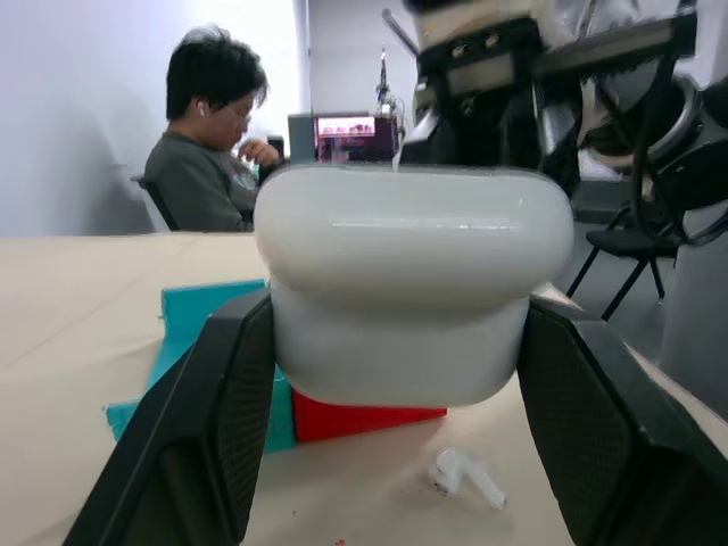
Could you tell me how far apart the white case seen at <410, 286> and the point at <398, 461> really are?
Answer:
18.9 centimetres
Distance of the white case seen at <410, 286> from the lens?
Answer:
7.5 centimetres
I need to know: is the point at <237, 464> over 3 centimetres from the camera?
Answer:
Yep
